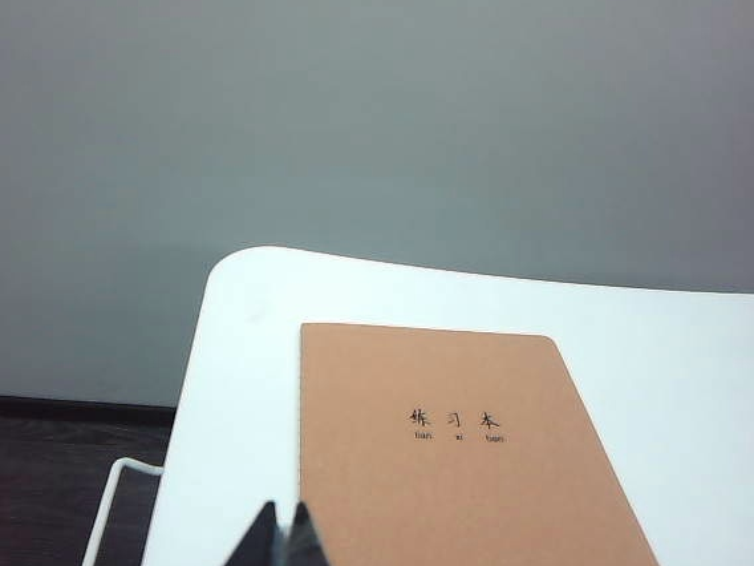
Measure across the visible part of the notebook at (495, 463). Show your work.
Physical size ~ 17.9 cm
Edges: (300, 463), (608, 463)
Size in the image = 608 - 300 = 308 px
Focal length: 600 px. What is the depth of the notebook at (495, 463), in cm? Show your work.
Distance from the camera = focal length * physical size / size in the image = 600 * 17.9 / 308 = 34.9 cm
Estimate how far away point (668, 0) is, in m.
0.68
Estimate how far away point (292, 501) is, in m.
0.31
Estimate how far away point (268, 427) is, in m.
0.34
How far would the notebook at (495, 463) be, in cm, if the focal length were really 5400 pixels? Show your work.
Distance from the camera = focal length * physical size / size in the image = 5400 * 17.9 / 308 = 313.8 cm
